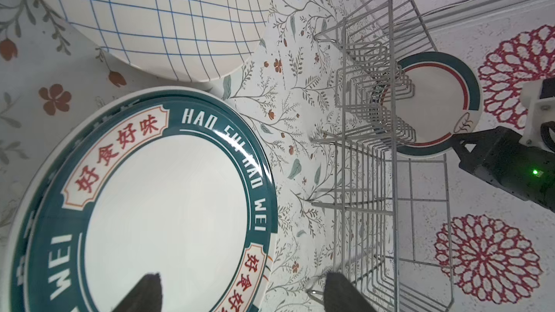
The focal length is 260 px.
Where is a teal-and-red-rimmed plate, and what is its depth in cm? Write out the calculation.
Position in the image: (442, 110)
Endpoints: (439, 52), (439, 154)
Apparent size = 154 - 52 = 102 px
True size ≈ 16.9 cm
Depth = focal length × true size / apparent size = 260 × 16.9 / 102 = 43.1 cm
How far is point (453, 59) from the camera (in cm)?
43.6
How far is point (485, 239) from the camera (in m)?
0.565
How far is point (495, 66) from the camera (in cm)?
57.6
